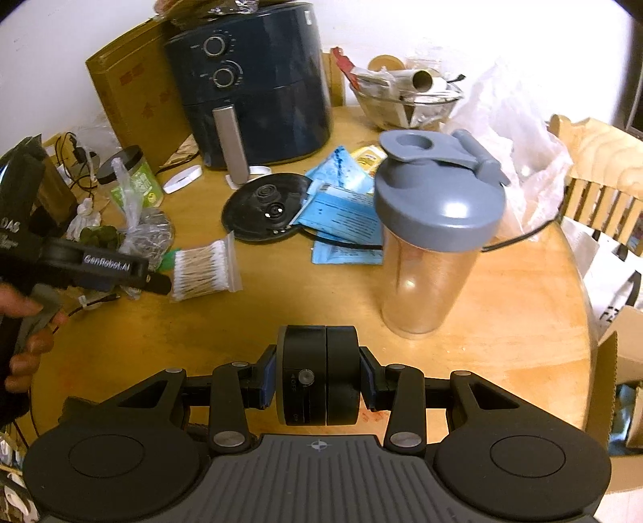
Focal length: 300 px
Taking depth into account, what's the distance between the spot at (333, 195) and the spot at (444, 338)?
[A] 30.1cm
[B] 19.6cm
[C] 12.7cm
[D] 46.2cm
B

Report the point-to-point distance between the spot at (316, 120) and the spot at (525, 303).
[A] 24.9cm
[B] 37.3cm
B

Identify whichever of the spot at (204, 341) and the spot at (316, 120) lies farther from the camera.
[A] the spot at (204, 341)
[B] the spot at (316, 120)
B

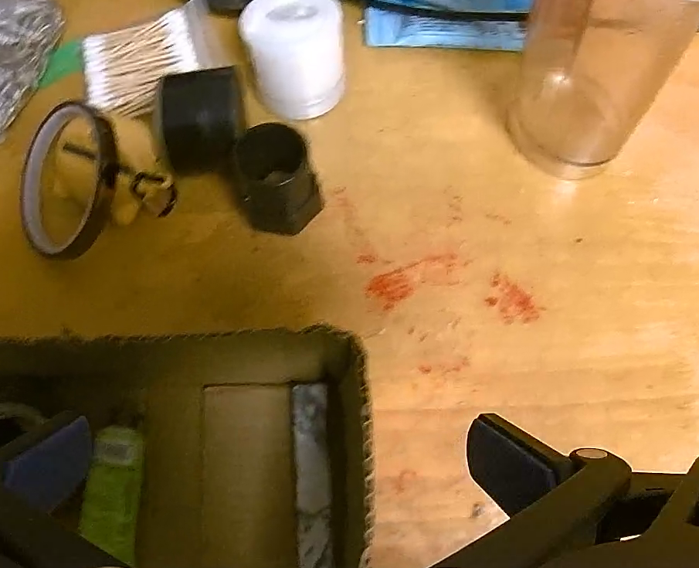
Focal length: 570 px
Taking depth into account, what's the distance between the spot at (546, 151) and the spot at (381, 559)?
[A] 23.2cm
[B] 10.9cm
A

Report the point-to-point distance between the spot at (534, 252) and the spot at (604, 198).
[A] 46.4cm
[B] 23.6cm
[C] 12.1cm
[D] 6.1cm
D

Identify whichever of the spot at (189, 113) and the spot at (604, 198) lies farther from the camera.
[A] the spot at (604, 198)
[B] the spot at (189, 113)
A

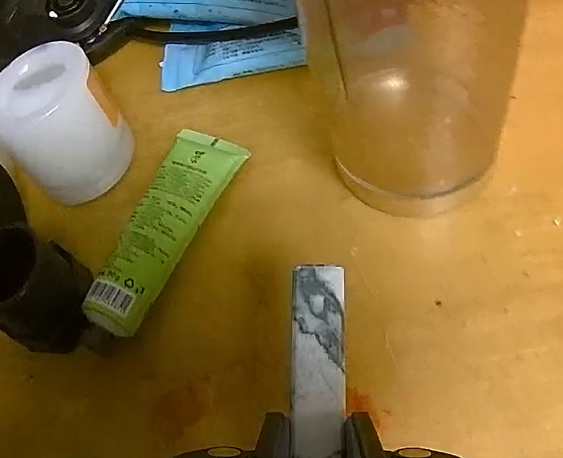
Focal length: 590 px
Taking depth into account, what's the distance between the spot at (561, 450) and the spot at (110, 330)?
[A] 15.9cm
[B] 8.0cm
A

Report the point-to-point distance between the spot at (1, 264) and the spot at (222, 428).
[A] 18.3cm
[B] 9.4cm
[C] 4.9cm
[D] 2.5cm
B

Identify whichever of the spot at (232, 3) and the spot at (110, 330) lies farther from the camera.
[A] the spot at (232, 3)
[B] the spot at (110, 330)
A

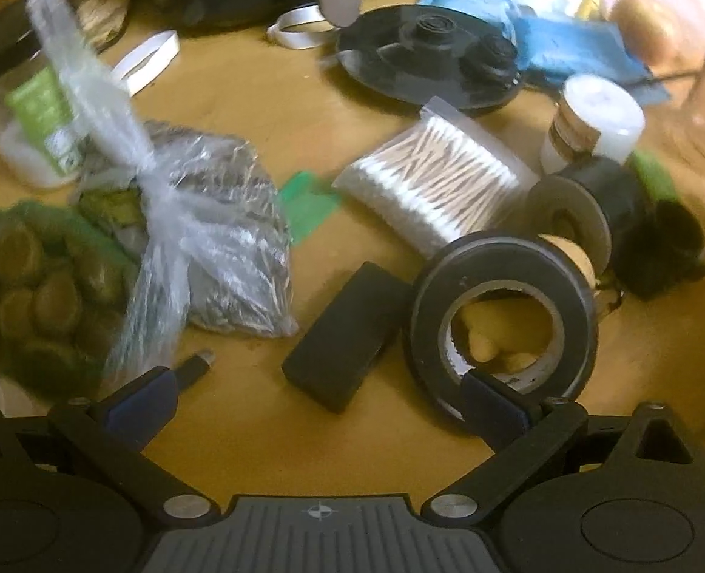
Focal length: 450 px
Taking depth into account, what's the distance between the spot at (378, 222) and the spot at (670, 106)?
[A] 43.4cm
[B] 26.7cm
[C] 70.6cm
B

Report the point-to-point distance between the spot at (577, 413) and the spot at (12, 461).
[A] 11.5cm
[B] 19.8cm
A

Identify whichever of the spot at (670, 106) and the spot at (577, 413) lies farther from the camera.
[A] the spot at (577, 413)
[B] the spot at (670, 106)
B

